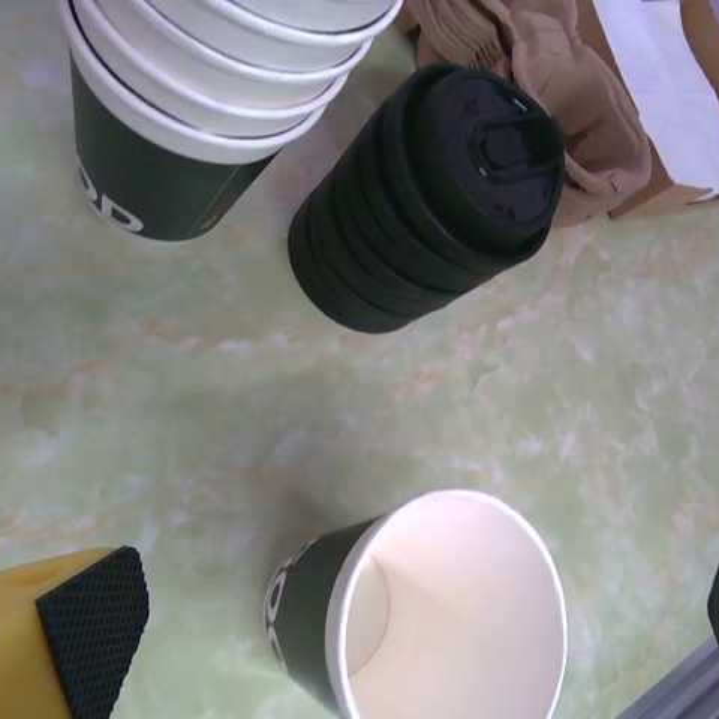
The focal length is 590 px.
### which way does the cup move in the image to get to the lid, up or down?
up

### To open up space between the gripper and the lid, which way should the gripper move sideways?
left

